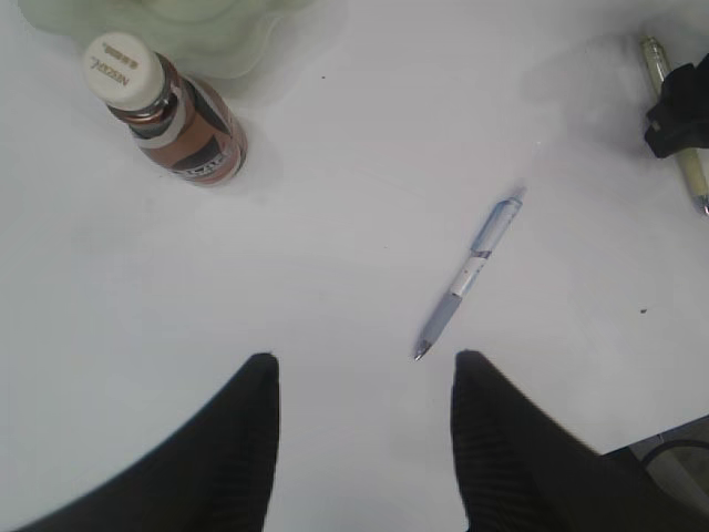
<question>How big a vertical shift, in the end effector's frame, aims the gripper at the cream pen at (656,62)?
A) 0.055 m down
B) 0.055 m up</question>
<answer>B) 0.055 m up</answer>
<question>to get to the coffee at (186,124), which way does the gripper go and how far on each axis
A) 0.095 m to the left / 0.029 m up / 0.197 m forward
B) 0.095 m to the left / 0.029 m down / 0.197 m forward
C) 0.095 m to the right / 0.029 m up / 0.197 m forward
D) 0.095 m to the right / 0.029 m down / 0.197 m forward</question>
<answer>A) 0.095 m to the left / 0.029 m up / 0.197 m forward</answer>
<question>fingertips to the blue pen at (471,274) under 0.66 m?
A) No
B) Yes</question>
<answer>B) Yes</answer>
<question>Moving forward 0.1 m along where it's aimed, does the hand stay short of the cream pen at (656,62)?
A) Yes
B) No</question>
<answer>A) Yes</answer>
